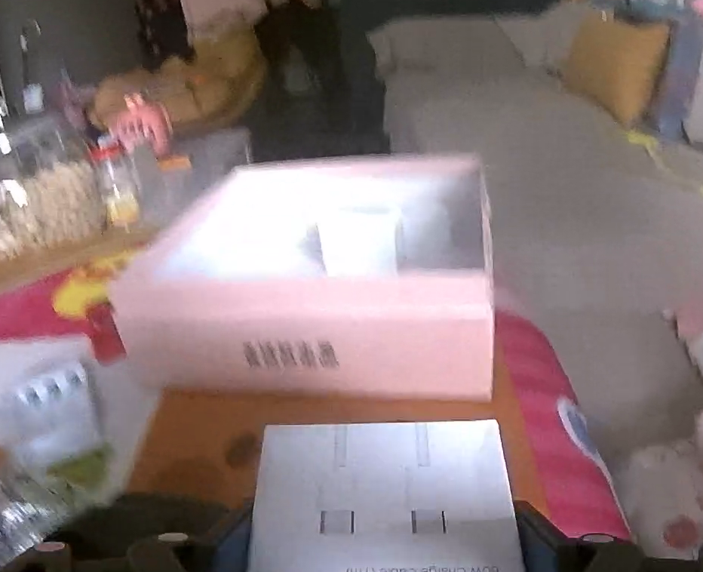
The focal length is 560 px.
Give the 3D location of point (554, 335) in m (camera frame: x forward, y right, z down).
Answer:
(0.442, 0.167, 0.038)

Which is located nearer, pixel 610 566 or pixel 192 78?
pixel 610 566

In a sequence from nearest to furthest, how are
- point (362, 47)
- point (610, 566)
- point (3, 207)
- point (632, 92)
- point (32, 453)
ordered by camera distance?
1. point (610, 566)
2. point (32, 453)
3. point (3, 207)
4. point (632, 92)
5. point (362, 47)

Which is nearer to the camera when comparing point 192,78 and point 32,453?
point 32,453

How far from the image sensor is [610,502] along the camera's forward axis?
215 millimetres

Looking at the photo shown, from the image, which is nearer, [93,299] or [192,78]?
[93,299]

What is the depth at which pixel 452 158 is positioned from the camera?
411mm

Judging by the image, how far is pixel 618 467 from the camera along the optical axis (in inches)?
12.10

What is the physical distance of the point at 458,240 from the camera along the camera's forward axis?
1.388 ft

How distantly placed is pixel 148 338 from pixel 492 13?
2.200 meters

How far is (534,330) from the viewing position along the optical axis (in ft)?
1.133

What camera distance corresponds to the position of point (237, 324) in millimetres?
274

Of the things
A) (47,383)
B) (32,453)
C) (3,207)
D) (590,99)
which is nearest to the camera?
(32,453)

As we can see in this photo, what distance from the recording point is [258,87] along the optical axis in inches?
83.70

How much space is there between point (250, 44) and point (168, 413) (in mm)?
2316

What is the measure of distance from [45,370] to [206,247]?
14.0 cm

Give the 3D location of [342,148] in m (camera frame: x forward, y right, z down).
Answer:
(2.197, -0.038, -0.548)

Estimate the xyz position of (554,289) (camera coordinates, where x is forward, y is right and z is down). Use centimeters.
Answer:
(50.7, 18.9, 0.0)

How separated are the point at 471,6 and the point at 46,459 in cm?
225.6

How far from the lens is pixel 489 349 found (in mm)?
254

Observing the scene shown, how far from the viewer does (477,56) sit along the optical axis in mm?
1933

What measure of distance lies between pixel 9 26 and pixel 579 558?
360.6 centimetres

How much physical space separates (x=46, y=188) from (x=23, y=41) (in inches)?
112.62
